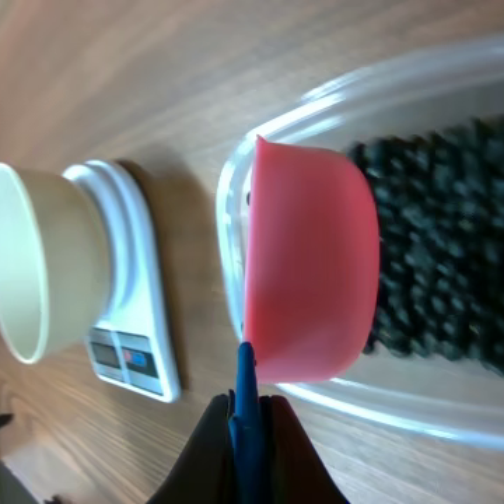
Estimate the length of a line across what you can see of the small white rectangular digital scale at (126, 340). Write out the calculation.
Actual size ≈ 21.6 cm
Edges: (98, 161), (137, 393)
Size in the image = sqrt((137 - 98)^2 + (393 - 161)^2) = 235 px
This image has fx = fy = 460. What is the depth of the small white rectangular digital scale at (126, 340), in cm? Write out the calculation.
Distance from the camera = focal length * actual size / size in the image = 460 * 21.6 / 235 = 42.3 cm
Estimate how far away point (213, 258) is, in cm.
34.0
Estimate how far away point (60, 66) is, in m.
0.50
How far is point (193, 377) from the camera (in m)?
0.38
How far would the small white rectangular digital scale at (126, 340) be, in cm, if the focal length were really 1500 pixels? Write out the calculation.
Distance from the camera = focal length * actual size / size in the image = 1500 * 21.6 / 235 = 137.9 cm
